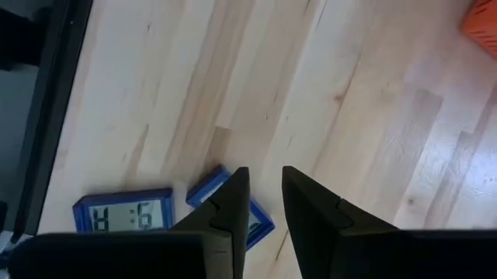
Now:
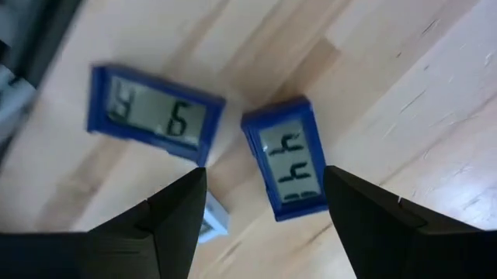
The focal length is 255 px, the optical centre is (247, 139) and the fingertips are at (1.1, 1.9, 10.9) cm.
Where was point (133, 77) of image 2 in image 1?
[103, 201]
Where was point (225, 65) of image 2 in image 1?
[162, 167]
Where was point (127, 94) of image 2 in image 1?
[102, 213]
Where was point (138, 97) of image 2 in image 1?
[110, 212]
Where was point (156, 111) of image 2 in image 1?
[126, 216]
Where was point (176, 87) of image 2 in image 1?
[135, 194]
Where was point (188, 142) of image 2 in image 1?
[156, 227]
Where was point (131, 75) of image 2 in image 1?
[100, 199]
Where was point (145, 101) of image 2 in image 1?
[116, 213]
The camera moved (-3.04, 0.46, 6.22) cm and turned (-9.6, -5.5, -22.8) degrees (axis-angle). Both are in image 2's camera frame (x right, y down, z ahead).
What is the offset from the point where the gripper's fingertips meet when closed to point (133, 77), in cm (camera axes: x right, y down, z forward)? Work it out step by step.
In image 1: (103, 201)
Lens distortion: small
With the camera's turn undone = (103, 201) rotated by (9.6, 5.5, 22.8) degrees = (130, 104)
Disparity in y = 104 − 77 = 27 px
Pixels from centre = 104 − 139 = -35 px
Depth = (focal length × move down − pixels from centre × move ahead) / disparity = (255 × 0.46 − (-35) × 6.22) / 27 = (117.3 − (-217.7)) / 27 = 335 / 27 = 12.4 cm
Right of the camera = (x − centre x) × depth / focal length = (133 − 247) × 12.4 / 255 = -5.5 cm
Down from the camera = (y − centre y) × depth / focal length = (77 − 139) × 12.4 / 255 = -3.0 cm
Offset = (right, down, depth) − fingertips = (-5.5, -3.0, 12.4) − (1.1, 1.9, 10.9) = (-6.6, -4.9, 1.5) cm
If I closed now, would that point be between the fingertips? no
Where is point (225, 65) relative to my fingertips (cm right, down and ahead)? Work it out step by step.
In image 1: (162, 167)
Lens distortion: small
With the camera's turn undone = (162, 167) rotated by (9.6, 5.5, 22.8) degrees = (192, 95)
Disparity in x = 192 − 225 = -33 px
Pixels from centre = 192 − 247 = -55 px
Depth = (focal length × move right − pixels from centre × move ahead) / disparity = (255 × (-3.04) − (-55) × 6.22) / (-33) = (-775.2 − (-342.1)) / (-33) = -433.1 / (-33) = 13.1 cm
Right of the camera = (x − centre x) × depth / focal length = (225 − 247) × 13.1 / 255 = -1.1 cm
Down from the camera = (y − centre y) × depth / focal length = (65 − 139) × 13.1 / 255 = -3.8 cm
Offset = (right, down, depth) − fingertips = (-1.1, -3.8, 13.1) − (1.1, 1.9, 10.9) = (-2.2, -5.7, 2.2) cm
If I closed now, would that point be between the fingertips? no
